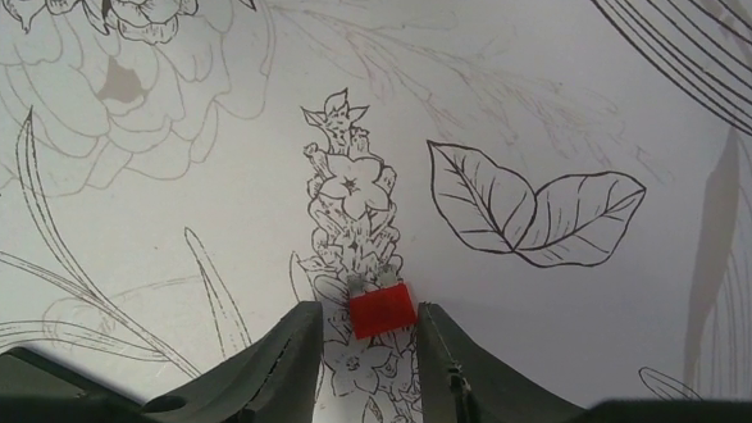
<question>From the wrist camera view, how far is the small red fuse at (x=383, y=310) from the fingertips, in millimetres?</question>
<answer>I'd put it at 9 mm.</answer>
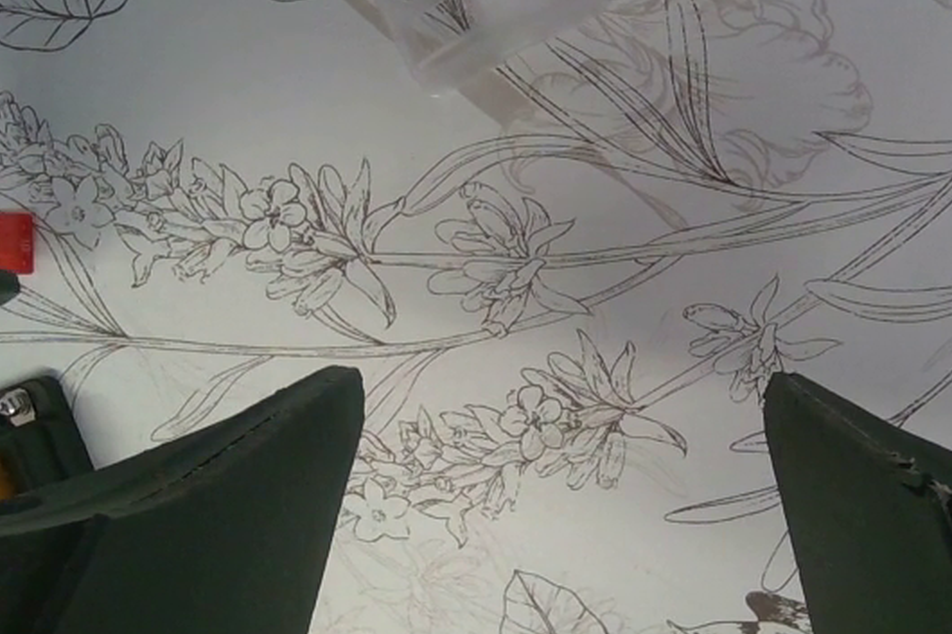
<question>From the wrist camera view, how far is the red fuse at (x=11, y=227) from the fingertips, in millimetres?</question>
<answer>I'd put it at 184 mm.</answer>
